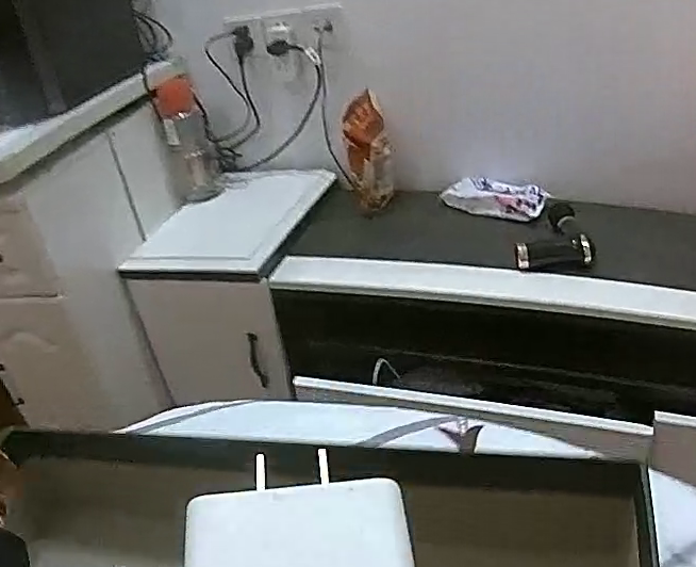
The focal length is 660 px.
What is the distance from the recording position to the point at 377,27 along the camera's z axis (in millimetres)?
1178

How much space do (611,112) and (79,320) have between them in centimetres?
102.0

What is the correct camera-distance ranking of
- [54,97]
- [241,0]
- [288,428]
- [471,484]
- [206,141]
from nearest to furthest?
[471,484]
[288,428]
[54,97]
[241,0]
[206,141]

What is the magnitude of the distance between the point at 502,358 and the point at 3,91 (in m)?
1.004

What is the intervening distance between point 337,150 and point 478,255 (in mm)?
427

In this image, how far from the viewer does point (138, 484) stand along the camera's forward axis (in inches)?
10.61

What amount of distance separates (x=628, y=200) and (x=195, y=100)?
34.20 inches

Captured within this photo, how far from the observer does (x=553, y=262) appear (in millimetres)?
996

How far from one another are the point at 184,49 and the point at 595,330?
97.7 cm

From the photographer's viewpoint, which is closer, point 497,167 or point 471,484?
point 471,484

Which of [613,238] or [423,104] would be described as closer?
[613,238]

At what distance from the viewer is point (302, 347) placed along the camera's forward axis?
3.781 feet

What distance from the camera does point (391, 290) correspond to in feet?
3.328

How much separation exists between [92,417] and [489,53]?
1.025 m

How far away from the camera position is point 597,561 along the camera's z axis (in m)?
0.223

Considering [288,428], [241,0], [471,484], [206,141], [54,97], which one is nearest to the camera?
[471,484]

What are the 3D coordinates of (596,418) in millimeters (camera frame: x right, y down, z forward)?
(386, 193, 950)

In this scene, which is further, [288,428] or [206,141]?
[206,141]

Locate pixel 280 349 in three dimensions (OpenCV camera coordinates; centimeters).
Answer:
(-11.9, 11.5, 115.5)

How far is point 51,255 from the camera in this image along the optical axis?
101.8 cm

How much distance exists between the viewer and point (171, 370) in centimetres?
128.7

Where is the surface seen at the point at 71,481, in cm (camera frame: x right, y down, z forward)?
(-13.0, 8.9, 27.8)

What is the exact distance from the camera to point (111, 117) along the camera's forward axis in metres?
1.165
